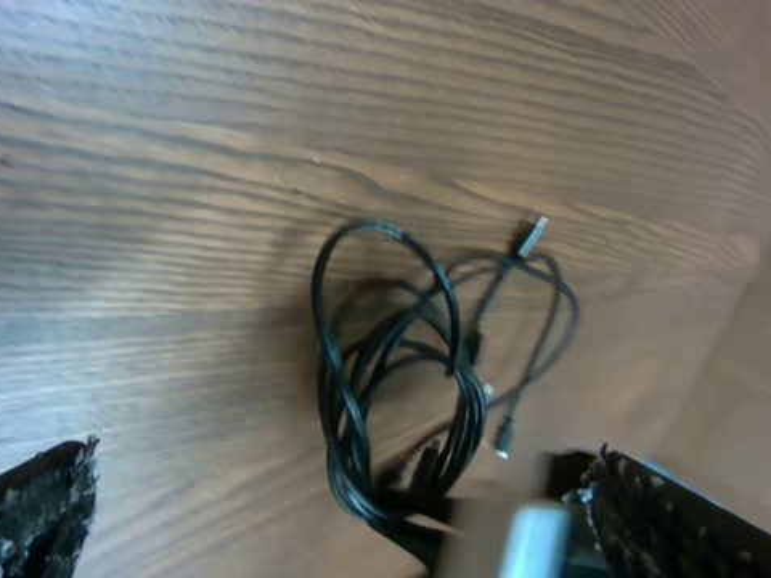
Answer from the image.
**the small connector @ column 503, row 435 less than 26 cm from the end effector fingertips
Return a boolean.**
false

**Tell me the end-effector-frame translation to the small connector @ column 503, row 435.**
right 13.8 cm, down 25.2 cm, forward 29.3 cm

